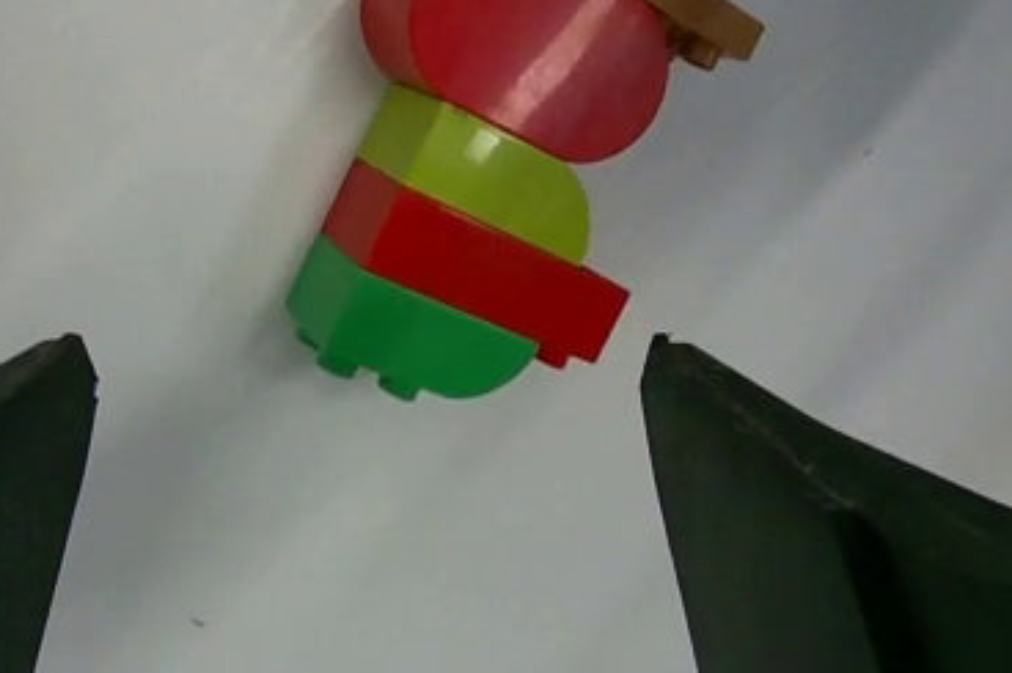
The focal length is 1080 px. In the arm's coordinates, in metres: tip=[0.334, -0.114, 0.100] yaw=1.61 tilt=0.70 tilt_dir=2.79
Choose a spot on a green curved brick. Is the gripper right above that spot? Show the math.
Green curved brick: at (361, 322)
Going straight down, the gripper lands at: (243, 219)
Offset right in the image ≈ 0.019 m
Offset up in the image ≈ -0.018 m
Image right, in the arm's axes = (cos(yaw), sin(yaw)) = (cos(1.61), sin(1.61)) = (-0.039, 0.999)
Image up, in the arm's axes = (-sin(yaw), cos(yaw)) = (-0.999, -0.039)
Move = offset right × image right + offset up × image up = 0.019 × (-0.039, 0.999) + (-0.018) × (-0.999, -0.039) = (0.017, 0.020) m
Goal = tip + move = (0.334, -0.114) + (0.017, 0.020) = (0.351, -0.094) m
Length of the move = √(0.017² + 0.020²) = 0.026 m
Lined up (within 0.02 m)? 0.026 ≥ 0.02, so no
